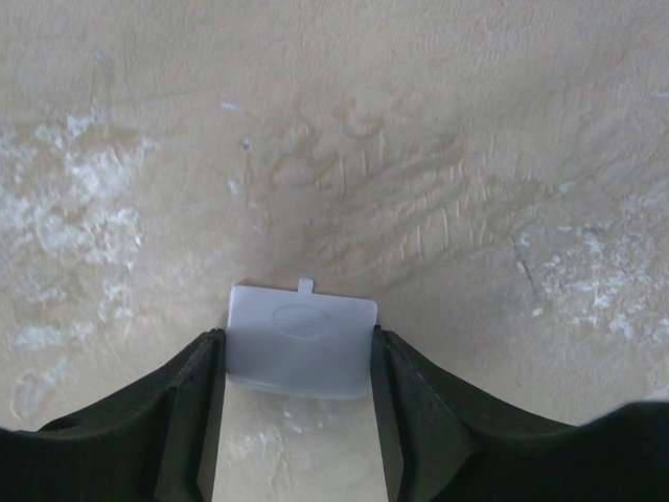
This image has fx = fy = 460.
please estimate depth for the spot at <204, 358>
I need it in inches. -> It's roughly 4.6 inches from the lens.
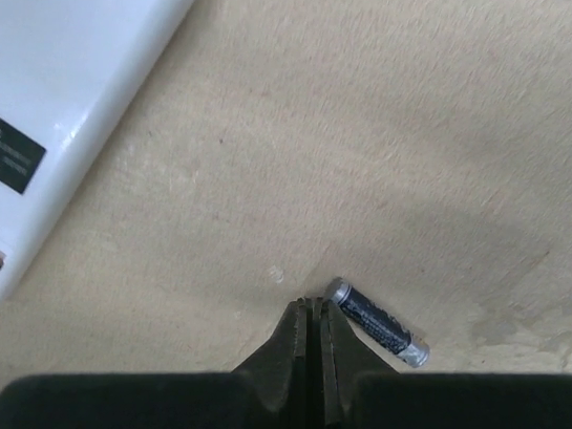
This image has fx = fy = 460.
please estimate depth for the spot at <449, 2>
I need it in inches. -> It's roughly 4.9 inches from the lens.
